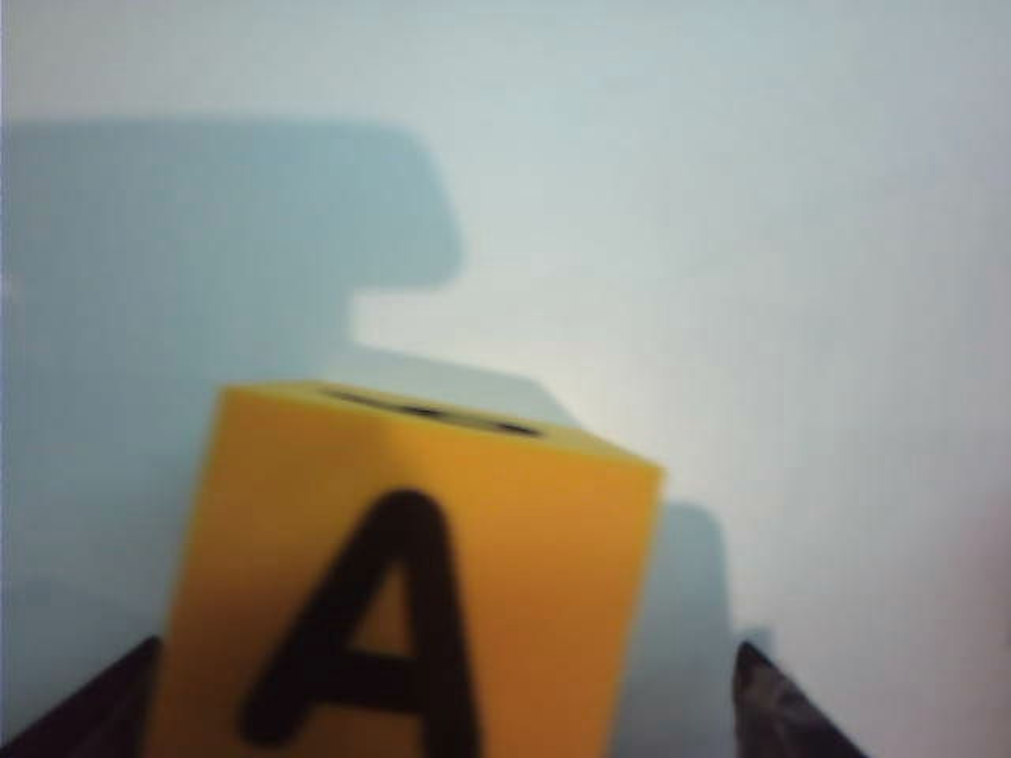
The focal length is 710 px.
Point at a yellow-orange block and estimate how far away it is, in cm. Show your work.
Position in the image: (413, 572)
Edges: (187, 560), (625, 644)
Size in pixels = sqrt((625 - 187)**2 + (644 - 560)**2) = 446 px
Physical size ~ 4.9 cm
Distance = focal length * physical size / size in pixels = 710 * 4.9 / 446 = 7.8 cm
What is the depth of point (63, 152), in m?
0.12
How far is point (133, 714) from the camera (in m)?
0.09
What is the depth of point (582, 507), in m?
0.08
